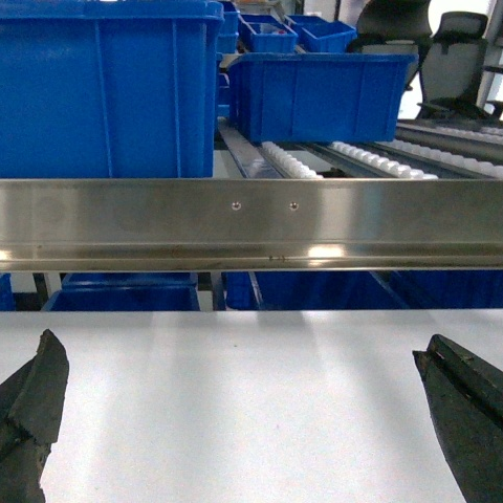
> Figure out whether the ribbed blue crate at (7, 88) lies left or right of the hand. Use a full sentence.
To bring the tool in line with the ribbed blue crate at (7, 88), nudge it left.
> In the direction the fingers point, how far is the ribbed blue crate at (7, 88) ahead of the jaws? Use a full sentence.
Ignoring sideways offset, the ribbed blue crate at (7, 88) is ahead of the fingertips along the tool axis by 34 cm.
